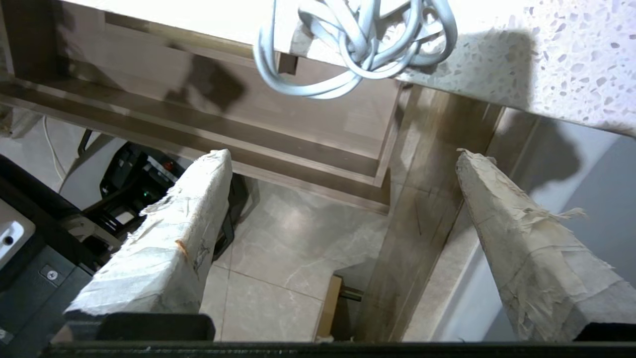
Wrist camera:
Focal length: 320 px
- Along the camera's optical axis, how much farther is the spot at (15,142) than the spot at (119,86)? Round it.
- 60 cm.
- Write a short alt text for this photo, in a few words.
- Taped gripper fingers near a speckled countertop
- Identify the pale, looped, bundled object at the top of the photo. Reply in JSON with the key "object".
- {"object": "coiled cable"}
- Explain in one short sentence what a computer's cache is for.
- A cache keeps frequently used data close at hand so it can be accessed faster.
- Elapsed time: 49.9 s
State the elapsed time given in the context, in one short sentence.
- The elapsed time is 49.9 s.
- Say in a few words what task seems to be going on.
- Reaching toward a cable on a countertop
